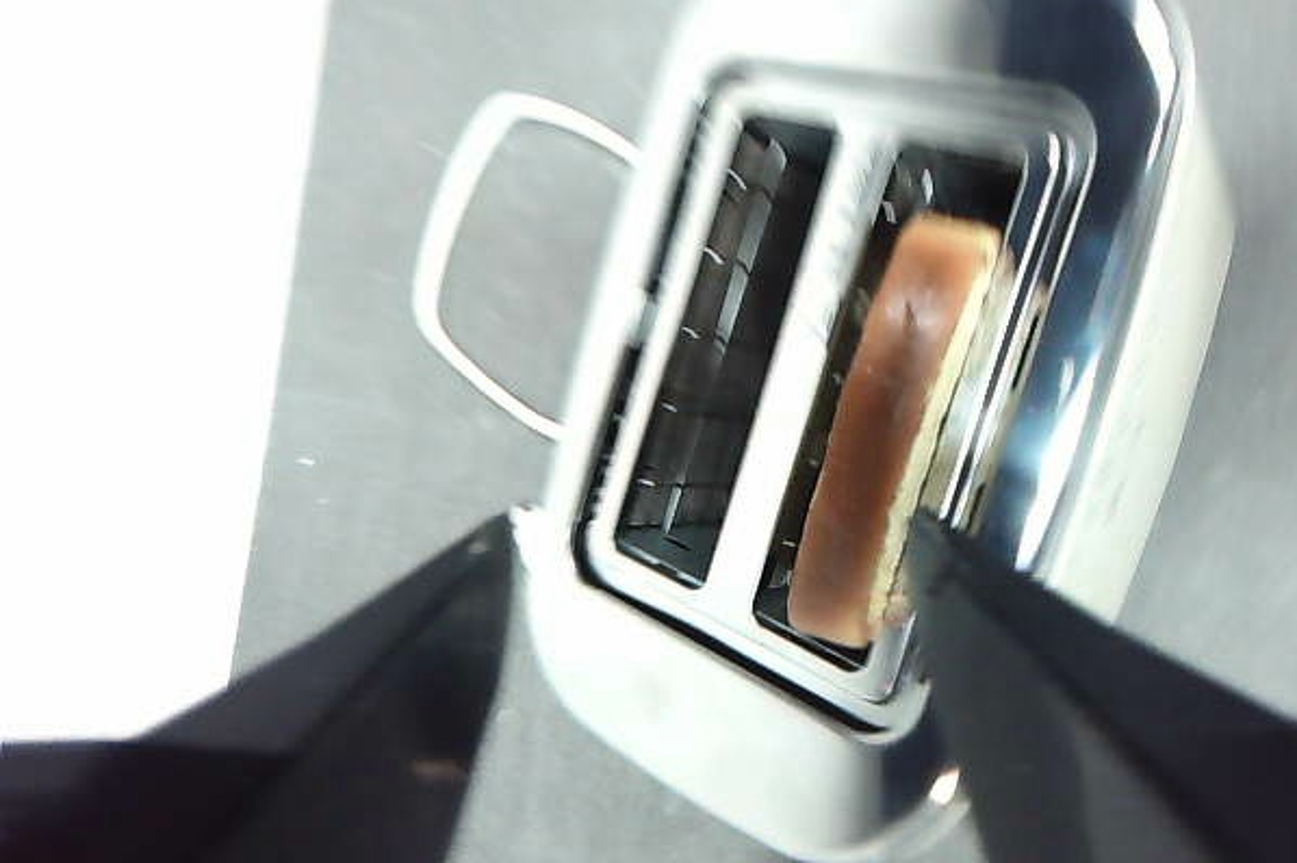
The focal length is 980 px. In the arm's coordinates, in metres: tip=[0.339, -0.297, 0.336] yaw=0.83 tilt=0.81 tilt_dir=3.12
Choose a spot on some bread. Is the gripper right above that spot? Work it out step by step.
Bread: pixel (901, 432)
Where the gripper would land: (1078, 552)
Offset right in the picture ~ -0.019 m
Offset up in the picture ~ 0.028 m
Picture right, in the arm's axes = (cos(yaw), sin(yaw)) = (cos(0.83), sin(0.83)) = (0.675, 0.738)
Picture up, in the arm's axes = (-sin(yaw), cos(yaw)) = (-0.738, 0.675)
Move = offset right * picture right + offset up * picture up = -0.019 * (0.675, 0.738) + 0.028 * (-0.738, 0.675) = (-0.033, 0.005) m
New position = tip + move = (0.339, -0.297) + (-0.033, 0.005) = (0.306, -0.292) m
Distance to move = sqrt((-0.033)**2 + 0.005**2) = 0.033 m
Lined up (within 0.02 m)? 0.033 >= 0.02, so no
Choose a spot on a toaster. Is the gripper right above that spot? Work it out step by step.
Toaster: pixel (1128, 367)
Where the gripper would land: (1078, 552)
Offset right in the picture ~ 0.022 m
Offset up in the picture ~ 0.047 m
Picture right, in the arm's axes = (cos(yaw), sin(yaw)) = (cos(0.83), sin(0.83)) = (0.675, 0.738)
Picture up, in the arm's axes = (-sin(yaw), cos(yaw)) = (-0.738, 0.675)
Move = offset right * picture right + offset up * picture up = 0.022 * (0.675, 0.738) + 0.047 * (-0.738, 0.675) = (-0.020, 0.048) m
New position = tip + move = (0.339, -0.297) + (-0.020, 0.048) = (0.319, -0.249) m
Distance to move = sqrt((-0.020)**2 + 0.048**2) = 0.052 m
Lined up (within 0.02 m)? 0.052 >= 0.02, so no
